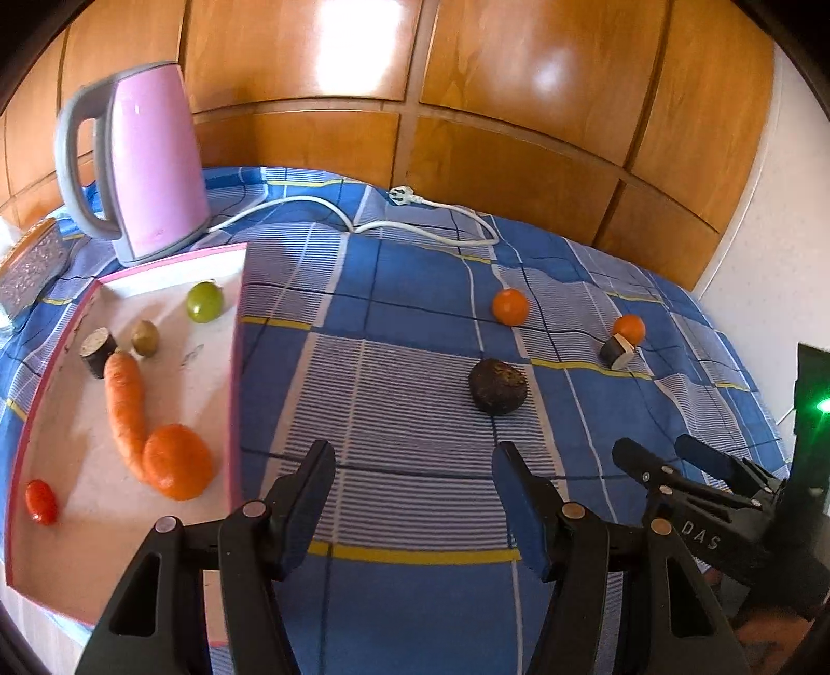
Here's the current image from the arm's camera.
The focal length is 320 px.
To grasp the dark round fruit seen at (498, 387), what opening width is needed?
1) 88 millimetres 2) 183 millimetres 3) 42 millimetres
3

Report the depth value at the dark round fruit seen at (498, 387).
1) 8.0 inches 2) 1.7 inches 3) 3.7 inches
1

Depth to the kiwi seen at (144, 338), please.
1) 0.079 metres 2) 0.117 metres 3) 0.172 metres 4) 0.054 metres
3

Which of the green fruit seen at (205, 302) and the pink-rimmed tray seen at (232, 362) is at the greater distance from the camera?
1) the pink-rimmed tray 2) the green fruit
2

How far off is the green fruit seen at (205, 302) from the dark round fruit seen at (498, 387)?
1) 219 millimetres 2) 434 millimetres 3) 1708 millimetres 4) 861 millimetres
1

